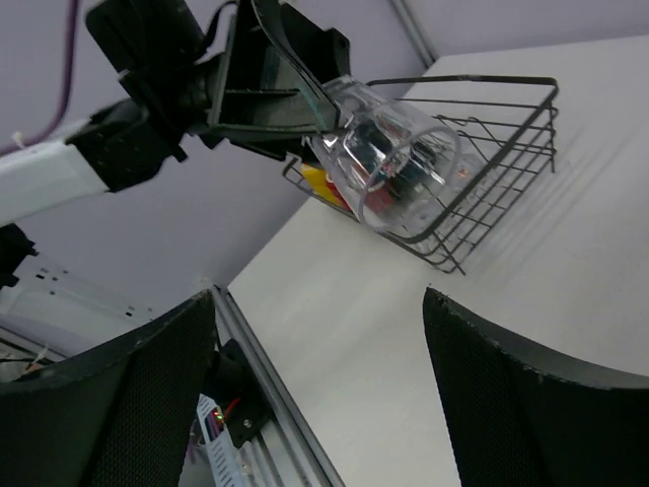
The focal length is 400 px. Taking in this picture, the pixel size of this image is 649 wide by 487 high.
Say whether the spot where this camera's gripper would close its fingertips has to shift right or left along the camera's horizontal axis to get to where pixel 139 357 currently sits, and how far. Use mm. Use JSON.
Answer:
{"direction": "left", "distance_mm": 39}

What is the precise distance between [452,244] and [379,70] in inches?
21.46

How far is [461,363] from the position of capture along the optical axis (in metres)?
0.110

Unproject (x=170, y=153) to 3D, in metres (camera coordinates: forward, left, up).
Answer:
(0.322, 0.124, 0.074)

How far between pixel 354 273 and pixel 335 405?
0.203 m

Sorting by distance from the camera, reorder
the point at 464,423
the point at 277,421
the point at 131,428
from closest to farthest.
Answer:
the point at 131,428
the point at 464,423
the point at 277,421

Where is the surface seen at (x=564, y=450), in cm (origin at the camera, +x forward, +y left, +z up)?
(6.4, -4.0, -3.4)

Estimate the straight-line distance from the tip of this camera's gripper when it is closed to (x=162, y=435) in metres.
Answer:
0.068

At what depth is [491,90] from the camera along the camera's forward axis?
684mm

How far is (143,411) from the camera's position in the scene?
0.090 metres

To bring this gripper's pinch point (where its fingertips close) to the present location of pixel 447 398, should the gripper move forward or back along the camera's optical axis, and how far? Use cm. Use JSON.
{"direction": "back", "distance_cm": 2.7}

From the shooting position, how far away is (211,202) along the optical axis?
32.61 inches

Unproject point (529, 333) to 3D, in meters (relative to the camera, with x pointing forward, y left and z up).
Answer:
(0.395, -0.208, -0.089)

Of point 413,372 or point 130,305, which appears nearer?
point 413,372

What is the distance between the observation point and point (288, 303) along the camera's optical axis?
0.676 meters

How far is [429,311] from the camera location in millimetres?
143

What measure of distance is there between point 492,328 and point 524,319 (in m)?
0.350

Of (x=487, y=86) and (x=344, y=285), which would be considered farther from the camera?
(x=487, y=86)

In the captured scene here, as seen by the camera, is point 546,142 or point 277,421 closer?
point 546,142

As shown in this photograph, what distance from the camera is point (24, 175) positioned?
33.9cm

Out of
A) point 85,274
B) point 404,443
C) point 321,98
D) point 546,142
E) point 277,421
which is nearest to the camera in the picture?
point 321,98

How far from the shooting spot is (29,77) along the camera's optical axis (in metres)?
0.629

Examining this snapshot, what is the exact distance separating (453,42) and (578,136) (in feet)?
1.440

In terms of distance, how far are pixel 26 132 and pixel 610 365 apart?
0.853 metres

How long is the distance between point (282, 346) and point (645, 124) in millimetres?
556

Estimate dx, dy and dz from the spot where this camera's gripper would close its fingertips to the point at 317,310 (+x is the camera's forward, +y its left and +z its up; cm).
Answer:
(46.8, 0.6, -8.2)

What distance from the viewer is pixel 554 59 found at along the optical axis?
2.076ft
